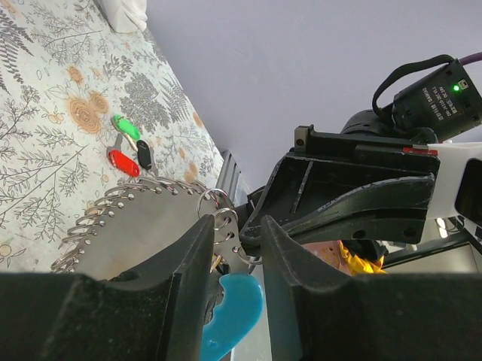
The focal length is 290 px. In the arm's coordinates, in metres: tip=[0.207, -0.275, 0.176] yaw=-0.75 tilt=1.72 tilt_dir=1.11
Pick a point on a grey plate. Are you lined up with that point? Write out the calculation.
Grey plate: at (143, 226)
Spot straight below the gripper: (10, 313)
Error right in the image ≈ -0.004 m
Error up in the image ≈ 0.028 m
Image right, in the arm's axes = (cos(yaw), sin(yaw)) = (cos(-0.75), sin(-0.75)) = (0.732, -0.682)
Image up, in the arm's axes = (-sin(yaw), cos(yaw)) = (0.682, 0.732)
Move = error right × image right + error up × image up = -0.004 × (0.732, -0.682) + 0.028 × (0.682, 0.732) = (0.016, 0.023) m
Goal = tip + move = (0.207, -0.275) + (0.016, 0.023) = (0.223, -0.252) m
Length of the move = √(0.016² + 0.023²) = 0.028 m
Lined up (within 0.02 m)? 0.028 ≥ 0.02, so no
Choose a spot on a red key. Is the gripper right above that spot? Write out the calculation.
Red key: at (123, 162)
Spot straight below the gripper: (10, 313)
Error right in the image ≈ -0.004 m
Error up in the image ≈ 0.198 m
Image right, in the arm's axes = (cos(yaw), sin(yaw)) = (cos(-0.75), sin(-0.75)) = (0.732, -0.682)
Image up, in the arm's axes = (-sin(yaw), cos(yaw)) = (0.682, 0.732)
Move = error right × image right + error up × image up = -0.004 × (0.732, -0.682) + 0.198 × (0.682, 0.732) = (0.132, 0.148) m
Goal = tip + move = (0.207, -0.275) + (0.132, 0.148) = (0.339, -0.127) m
Length of the move = √(0.132² + 0.148²) = 0.198 m
Lined up (within 0.02 m)? 0.198 ≥ 0.02, so no
